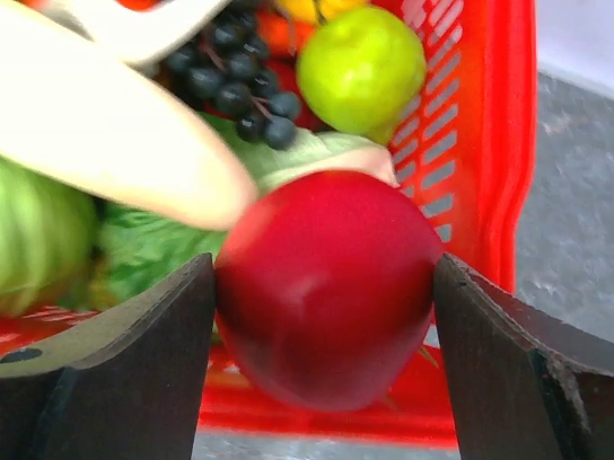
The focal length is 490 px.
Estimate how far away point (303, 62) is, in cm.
28.6
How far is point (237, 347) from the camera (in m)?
0.14
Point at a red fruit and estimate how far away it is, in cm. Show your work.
Location: (331, 251)
Edges: (272, 394), (379, 181)
Apparent size = √((379 - 272)² + (394 - 181)²) = 238 px
Real size ≈ 7.2 cm
Distance from the camera = focal length × real size / apparent size = 490 × 7.2 / 238 = 14.8 cm
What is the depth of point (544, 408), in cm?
7.2
